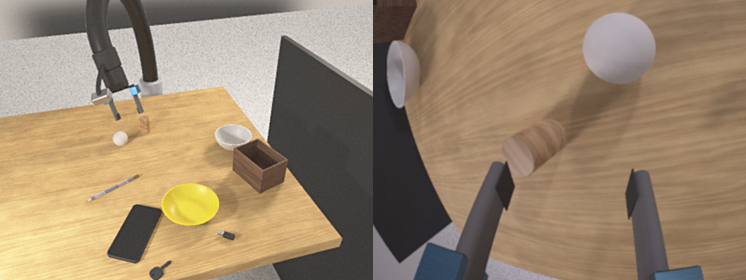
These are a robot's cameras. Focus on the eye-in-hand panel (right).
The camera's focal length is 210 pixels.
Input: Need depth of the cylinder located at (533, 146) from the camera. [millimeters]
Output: 138 mm from the camera.
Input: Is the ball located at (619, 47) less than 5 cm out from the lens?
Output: no
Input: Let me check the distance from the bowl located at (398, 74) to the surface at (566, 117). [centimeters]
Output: Around 32.8 cm, point to point.
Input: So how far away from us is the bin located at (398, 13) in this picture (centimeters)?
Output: It's roughly 21.7 cm from the lens.
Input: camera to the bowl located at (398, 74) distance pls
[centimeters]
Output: It's about 27.9 cm away.
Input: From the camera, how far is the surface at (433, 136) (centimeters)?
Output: The camera is 30.2 cm from the surface at (433, 136).
